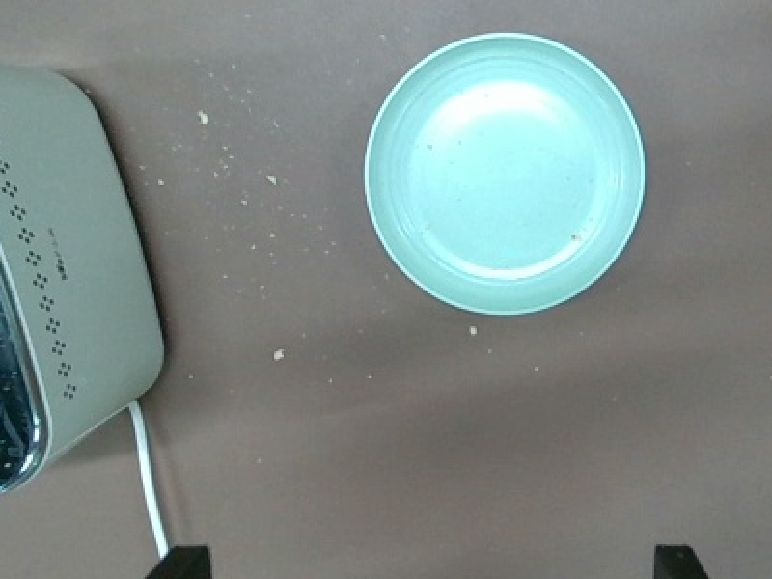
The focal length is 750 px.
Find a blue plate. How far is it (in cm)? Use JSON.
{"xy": [504, 155], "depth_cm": 54.5}
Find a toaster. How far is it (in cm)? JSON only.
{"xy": [10, 336], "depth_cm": 39.3}
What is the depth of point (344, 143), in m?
0.55
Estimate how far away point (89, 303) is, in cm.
46.4
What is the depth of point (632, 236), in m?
0.56
